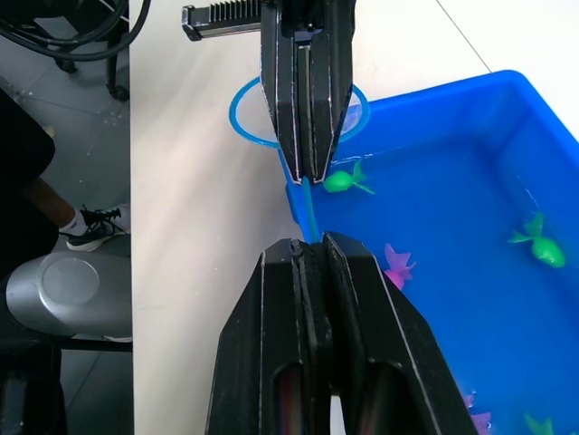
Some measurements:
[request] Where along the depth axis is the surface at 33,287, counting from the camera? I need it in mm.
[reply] 356 mm
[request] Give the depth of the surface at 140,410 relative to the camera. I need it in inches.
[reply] 10.0 in
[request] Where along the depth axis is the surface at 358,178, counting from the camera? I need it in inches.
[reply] 11.9 in
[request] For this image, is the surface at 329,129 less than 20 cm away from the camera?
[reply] Yes
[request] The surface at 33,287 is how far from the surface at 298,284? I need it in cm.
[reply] 39.3 cm
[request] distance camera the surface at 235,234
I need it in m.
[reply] 0.313 m
